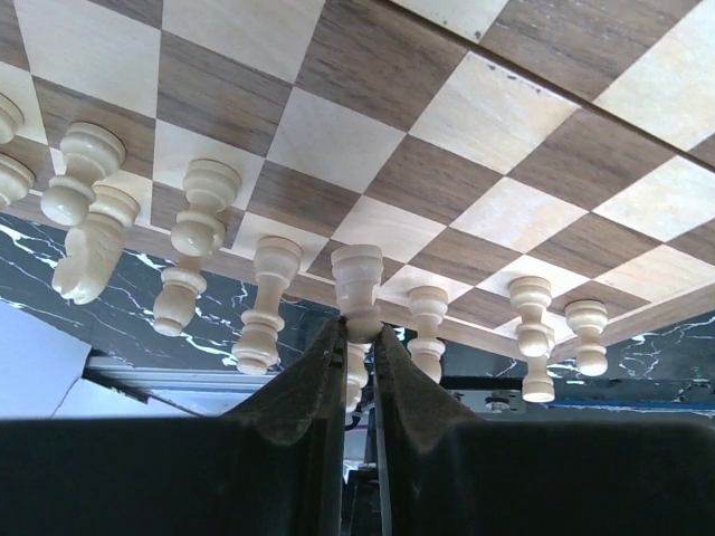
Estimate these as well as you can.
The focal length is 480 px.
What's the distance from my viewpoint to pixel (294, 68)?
11.1 cm
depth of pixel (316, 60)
10.9 cm
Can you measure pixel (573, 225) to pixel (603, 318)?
5.8 cm
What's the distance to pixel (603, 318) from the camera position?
18.5 cm
